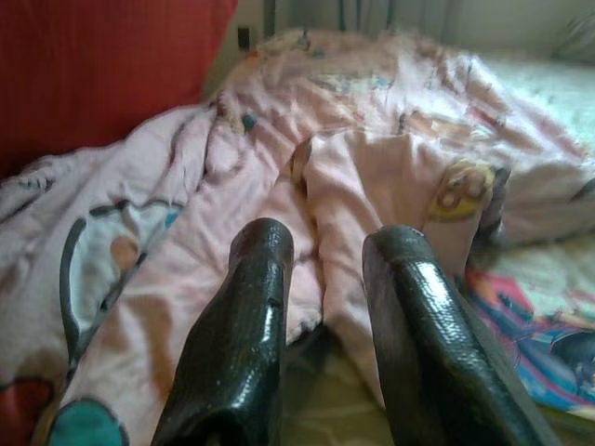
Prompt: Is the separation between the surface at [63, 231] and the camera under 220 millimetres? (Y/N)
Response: N

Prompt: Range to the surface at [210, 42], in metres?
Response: About 0.639 metres from the camera.

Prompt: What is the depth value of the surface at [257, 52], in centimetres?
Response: About 109.6 centimetres.

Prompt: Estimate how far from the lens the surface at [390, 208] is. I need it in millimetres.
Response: The surface at [390, 208] sits about 381 millimetres away.

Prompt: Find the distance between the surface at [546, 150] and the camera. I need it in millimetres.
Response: About 632 millimetres.

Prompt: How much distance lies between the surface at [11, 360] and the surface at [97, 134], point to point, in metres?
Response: Straight line: 0.297 metres.

